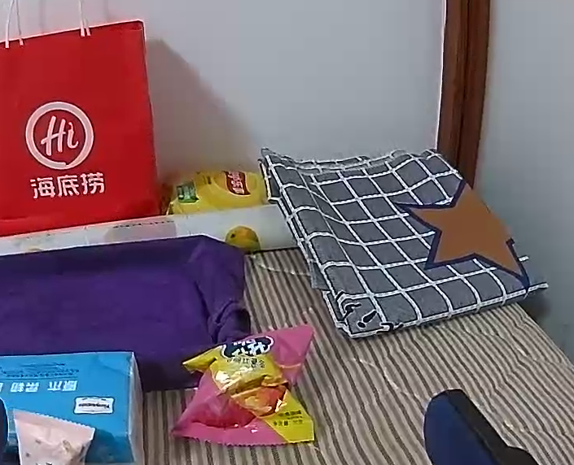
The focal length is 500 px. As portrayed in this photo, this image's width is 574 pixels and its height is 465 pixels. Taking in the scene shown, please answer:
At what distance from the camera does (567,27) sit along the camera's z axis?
0.51 m

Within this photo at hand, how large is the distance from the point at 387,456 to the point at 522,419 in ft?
0.42

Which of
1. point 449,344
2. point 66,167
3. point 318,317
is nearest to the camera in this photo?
point 449,344

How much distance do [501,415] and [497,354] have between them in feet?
0.28

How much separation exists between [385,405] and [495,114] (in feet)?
1.63

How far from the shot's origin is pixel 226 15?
633mm

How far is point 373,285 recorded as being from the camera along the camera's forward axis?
0.49 meters

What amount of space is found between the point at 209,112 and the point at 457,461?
65.1 centimetres

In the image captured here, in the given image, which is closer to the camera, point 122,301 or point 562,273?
point 122,301

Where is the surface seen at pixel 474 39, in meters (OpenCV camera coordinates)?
(0.289, -0.289, 0.680)

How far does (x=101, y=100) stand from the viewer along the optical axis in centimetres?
53.1

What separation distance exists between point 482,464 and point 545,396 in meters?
0.38

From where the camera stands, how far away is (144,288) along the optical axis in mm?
518

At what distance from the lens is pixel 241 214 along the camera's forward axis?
0.60m

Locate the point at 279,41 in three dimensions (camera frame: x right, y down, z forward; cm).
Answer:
(-0.5, -26.7, 66.9)

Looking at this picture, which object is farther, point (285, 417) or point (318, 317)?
point (318, 317)

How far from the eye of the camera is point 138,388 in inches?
14.16

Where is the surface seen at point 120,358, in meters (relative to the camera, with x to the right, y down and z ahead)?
(-0.120, 0.093, 0.343)

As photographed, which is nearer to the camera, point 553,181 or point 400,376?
point 400,376

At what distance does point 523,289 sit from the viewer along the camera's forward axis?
510 millimetres

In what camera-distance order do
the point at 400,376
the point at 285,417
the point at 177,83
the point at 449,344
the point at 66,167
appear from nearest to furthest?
the point at 285,417 < the point at 400,376 < the point at 449,344 < the point at 66,167 < the point at 177,83

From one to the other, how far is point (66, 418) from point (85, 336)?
165 mm

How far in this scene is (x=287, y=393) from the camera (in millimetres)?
347
